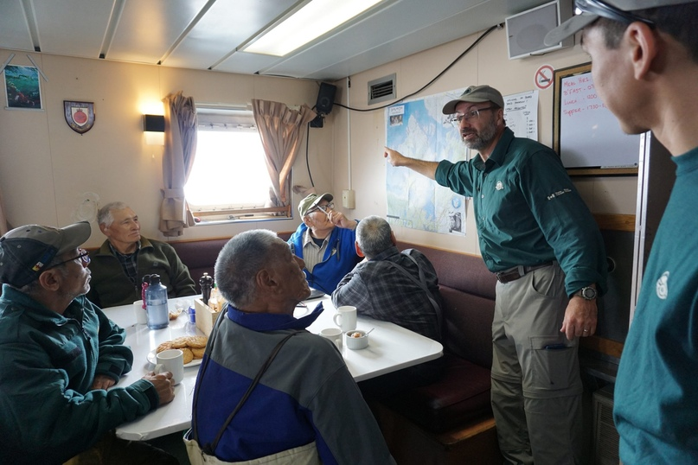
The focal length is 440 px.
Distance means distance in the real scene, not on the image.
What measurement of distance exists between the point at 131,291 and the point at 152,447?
1.70m

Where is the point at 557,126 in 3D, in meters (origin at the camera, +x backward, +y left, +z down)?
(-2.46, -1.16, -0.59)

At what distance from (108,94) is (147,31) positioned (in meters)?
1.05

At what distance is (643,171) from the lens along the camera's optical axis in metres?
1.54

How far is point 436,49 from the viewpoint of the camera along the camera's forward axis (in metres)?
3.25

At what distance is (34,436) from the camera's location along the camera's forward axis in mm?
1214

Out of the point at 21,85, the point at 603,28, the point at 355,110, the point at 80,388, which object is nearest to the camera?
the point at 603,28

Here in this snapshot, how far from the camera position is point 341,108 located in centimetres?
444

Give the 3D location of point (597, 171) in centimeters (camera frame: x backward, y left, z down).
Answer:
(-227, -128, -31)

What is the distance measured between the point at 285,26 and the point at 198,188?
1981 mm

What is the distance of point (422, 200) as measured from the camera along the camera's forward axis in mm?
3475

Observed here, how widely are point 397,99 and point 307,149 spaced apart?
1.26 metres

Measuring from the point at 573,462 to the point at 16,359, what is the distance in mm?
2225

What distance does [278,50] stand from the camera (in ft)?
11.2

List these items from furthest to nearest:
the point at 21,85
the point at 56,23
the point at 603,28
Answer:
the point at 21,85, the point at 56,23, the point at 603,28

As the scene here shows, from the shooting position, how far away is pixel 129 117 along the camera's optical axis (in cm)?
372

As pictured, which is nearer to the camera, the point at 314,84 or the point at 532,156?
the point at 532,156

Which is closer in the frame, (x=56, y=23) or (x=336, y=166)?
(x=56, y=23)

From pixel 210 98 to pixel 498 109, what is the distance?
274cm

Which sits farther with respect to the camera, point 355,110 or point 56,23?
point 355,110

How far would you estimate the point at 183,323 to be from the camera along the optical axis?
225 cm

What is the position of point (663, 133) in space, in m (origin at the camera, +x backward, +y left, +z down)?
(-0.72, -0.51, -0.16)

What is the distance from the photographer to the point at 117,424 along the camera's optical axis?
1.34m
